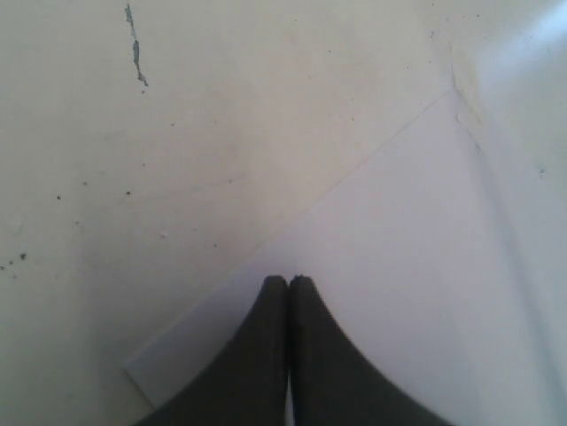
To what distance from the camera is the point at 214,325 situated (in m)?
0.129

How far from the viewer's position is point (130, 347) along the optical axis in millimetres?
118

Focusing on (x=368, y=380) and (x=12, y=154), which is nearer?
(x=368, y=380)

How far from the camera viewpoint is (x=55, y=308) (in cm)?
11.2

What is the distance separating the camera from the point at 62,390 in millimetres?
107

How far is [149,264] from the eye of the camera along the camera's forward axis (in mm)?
127

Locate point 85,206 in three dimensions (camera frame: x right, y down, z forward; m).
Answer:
(-0.054, 0.004, 0.121)

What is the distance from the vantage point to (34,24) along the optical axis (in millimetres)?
133

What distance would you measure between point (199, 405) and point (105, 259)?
0.230ft

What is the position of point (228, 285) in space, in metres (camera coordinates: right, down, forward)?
(-0.017, 0.028, 0.135)

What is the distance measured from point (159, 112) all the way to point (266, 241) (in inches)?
2.16

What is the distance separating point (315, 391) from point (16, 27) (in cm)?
13.1

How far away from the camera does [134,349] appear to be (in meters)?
0.118

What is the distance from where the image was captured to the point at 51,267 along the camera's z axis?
11.4cm

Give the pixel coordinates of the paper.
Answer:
(399,249)

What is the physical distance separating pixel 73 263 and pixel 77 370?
2.7 centimetres

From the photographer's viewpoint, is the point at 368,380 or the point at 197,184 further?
the point at 197,184
